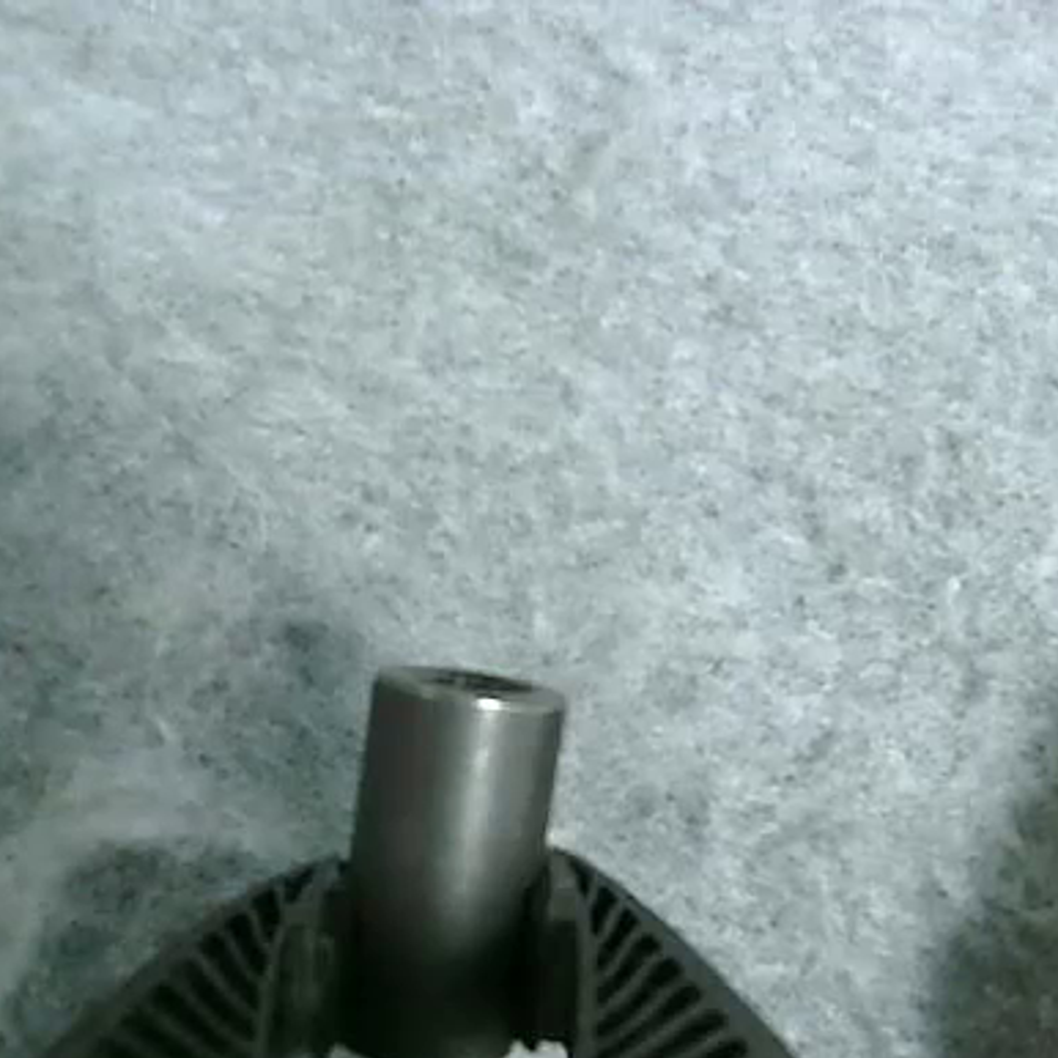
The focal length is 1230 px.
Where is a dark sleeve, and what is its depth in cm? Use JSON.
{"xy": [450, 851], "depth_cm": 11.9}
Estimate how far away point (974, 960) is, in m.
0.182
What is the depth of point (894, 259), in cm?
25.7
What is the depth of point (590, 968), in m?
0.110
